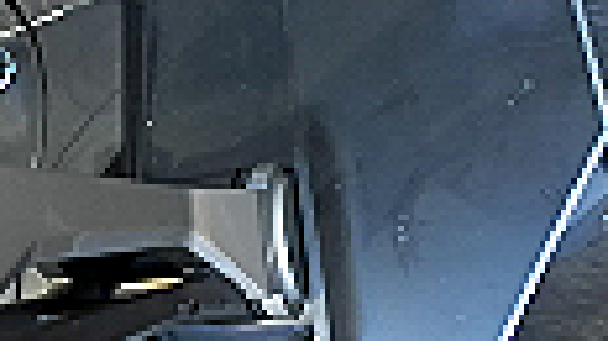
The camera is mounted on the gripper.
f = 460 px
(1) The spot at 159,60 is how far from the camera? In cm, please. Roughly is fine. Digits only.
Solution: 52
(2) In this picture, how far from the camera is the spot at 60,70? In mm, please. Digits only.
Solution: 510
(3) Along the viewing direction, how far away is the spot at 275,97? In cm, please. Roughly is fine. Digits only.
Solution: 47
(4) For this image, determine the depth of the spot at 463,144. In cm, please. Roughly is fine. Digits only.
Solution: 40
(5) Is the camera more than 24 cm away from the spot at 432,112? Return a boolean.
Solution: true
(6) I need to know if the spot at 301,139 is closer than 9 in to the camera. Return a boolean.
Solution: false
